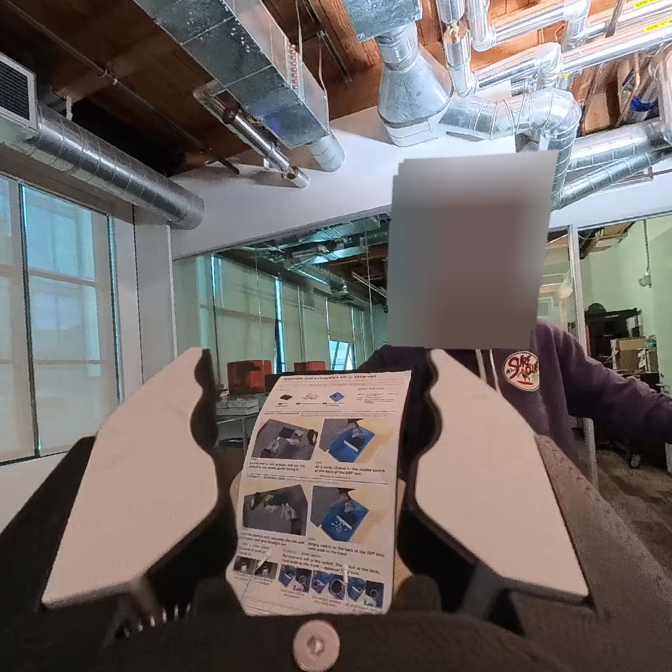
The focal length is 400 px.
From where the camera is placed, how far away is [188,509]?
0.07 meters

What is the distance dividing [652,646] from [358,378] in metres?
0.71

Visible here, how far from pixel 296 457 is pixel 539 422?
495 mm

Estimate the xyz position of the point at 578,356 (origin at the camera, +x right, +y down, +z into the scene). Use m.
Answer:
(0.522, 0.052, 0.877)

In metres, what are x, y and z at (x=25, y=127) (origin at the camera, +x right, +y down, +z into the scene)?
(-1.657, -1.091, 2.170)

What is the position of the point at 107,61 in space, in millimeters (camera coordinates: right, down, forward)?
(-1358, -1607, 2469)

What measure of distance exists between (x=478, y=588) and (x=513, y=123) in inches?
117.73

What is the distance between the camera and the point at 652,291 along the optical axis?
4.30 metres

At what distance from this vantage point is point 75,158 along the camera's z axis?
8.534 ft

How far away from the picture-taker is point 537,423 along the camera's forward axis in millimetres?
802

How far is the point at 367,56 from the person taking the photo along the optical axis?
305.8 centimetres

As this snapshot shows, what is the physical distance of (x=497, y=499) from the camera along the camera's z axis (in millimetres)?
73

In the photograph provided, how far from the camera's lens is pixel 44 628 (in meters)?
0.05

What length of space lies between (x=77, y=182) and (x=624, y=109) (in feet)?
14.26

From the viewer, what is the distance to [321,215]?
3.21 m

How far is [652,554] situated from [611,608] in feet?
10.77

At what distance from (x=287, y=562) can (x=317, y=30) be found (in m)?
3.11

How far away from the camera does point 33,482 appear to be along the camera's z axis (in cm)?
268.7
